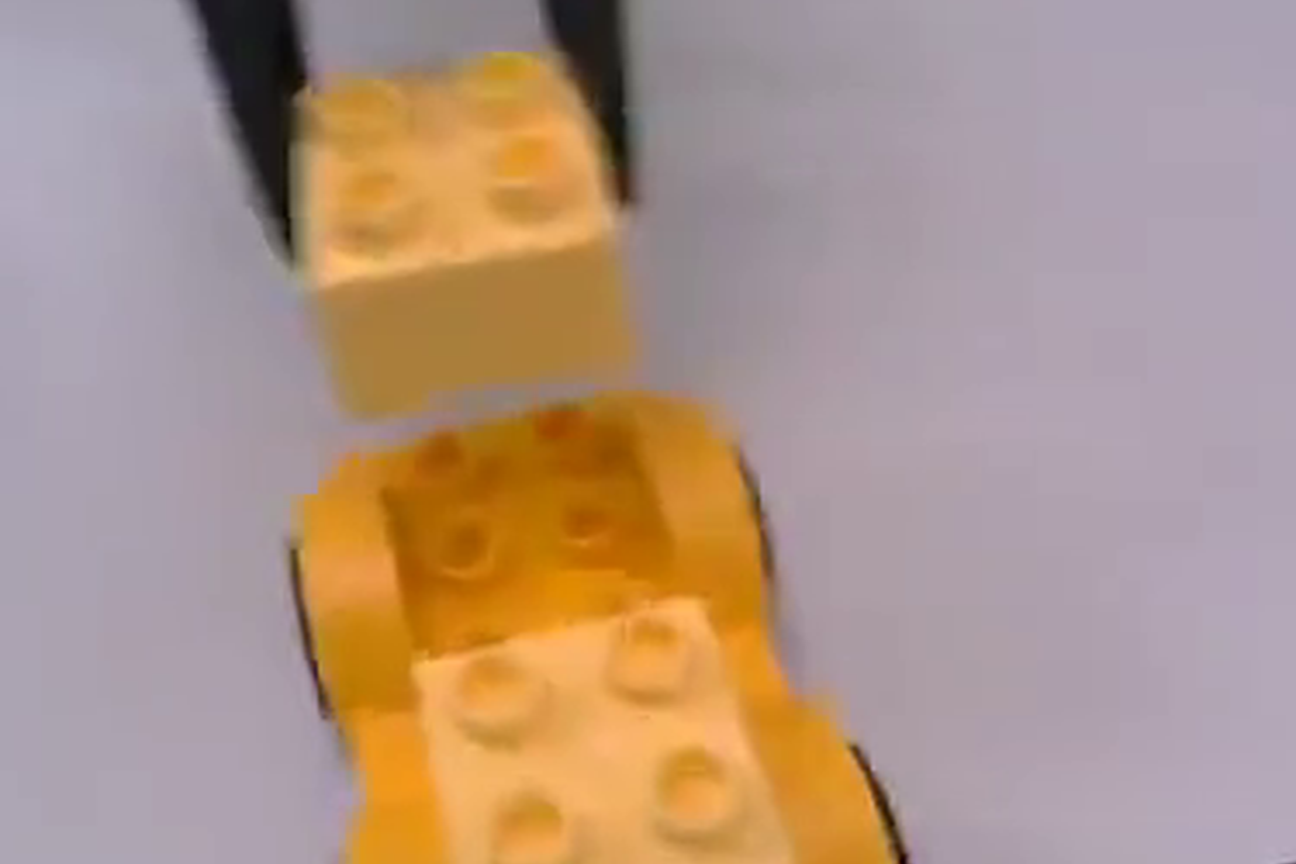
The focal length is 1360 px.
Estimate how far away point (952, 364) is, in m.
0.222
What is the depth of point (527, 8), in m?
0.296
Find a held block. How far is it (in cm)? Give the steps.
Location: (478, 319)
Edge pixels: (303, 258), (617, 206)
Apparent size = sqrt((617 - 303)^2 + (258 - 206)^2) = 318 px
Real size ≈ 3.2 cm
Distance from the camera = focal length * real size / apparent size = 1360 * 3.2 / 318 = 13.7 cm
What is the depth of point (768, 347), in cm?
22.7
